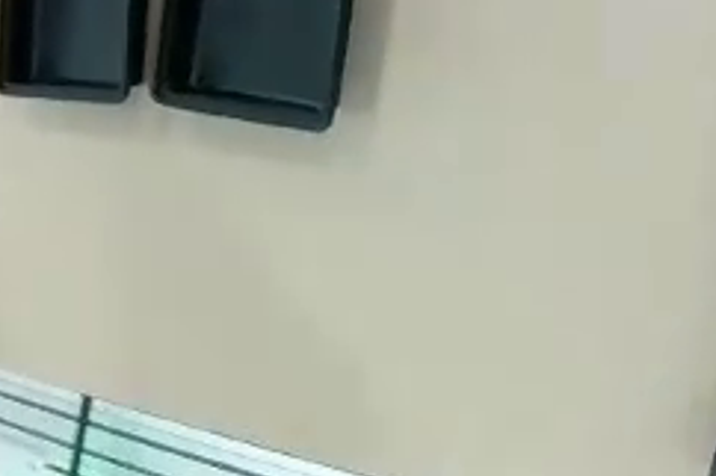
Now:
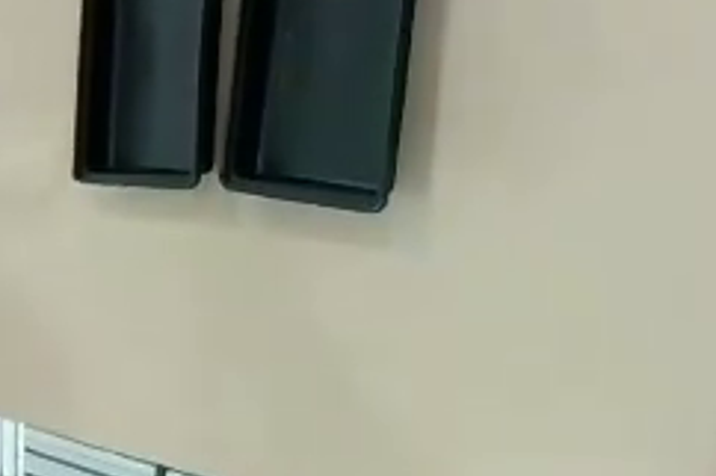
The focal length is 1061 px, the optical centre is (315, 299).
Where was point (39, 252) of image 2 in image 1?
out of view
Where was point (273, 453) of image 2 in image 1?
[207, 385]
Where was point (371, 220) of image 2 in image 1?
[315, 139]
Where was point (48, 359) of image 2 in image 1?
out of view
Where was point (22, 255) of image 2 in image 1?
out of view
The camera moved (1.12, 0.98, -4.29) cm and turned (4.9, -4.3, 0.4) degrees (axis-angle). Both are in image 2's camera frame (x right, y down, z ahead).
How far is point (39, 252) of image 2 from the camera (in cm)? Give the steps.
In image 1: out of view, so can't triangulate
Depth by eye ≈ 91.4 cm
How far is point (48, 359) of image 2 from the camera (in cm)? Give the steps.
In image 1: out of view, so can't triangulate
Depth by eye ≈ 91.6 cm
